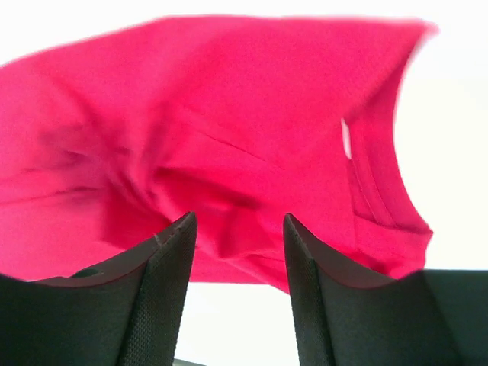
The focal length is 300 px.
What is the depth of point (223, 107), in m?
0.210
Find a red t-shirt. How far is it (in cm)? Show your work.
Pixel: (136, 127)
Endpoints: (214, 280), (217, 17)
Apparent size = √((217 - 214)² + (280 - 17)²) = 263 px
Real size ≈ 21.4 cm
Distance = focal length · real size / apparent size = 300 · 21.4 / 263 = 24.4 cm
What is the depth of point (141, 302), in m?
0.076
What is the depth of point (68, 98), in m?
0.249
